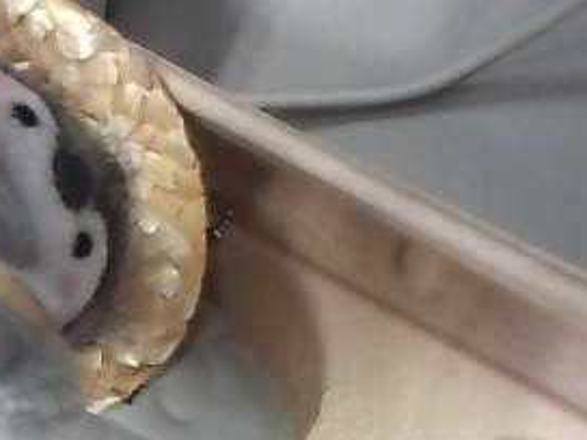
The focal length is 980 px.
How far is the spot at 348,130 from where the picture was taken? Depth: 202mm.
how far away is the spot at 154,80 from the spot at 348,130 roughly 54mm
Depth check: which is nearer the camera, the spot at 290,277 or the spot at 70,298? Closer: the spot at 70,298
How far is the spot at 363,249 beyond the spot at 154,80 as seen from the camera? About 39mm.
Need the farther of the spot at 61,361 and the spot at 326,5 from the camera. Farther: the spot at 326,5
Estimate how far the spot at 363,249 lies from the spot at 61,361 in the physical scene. Close to 72mm.
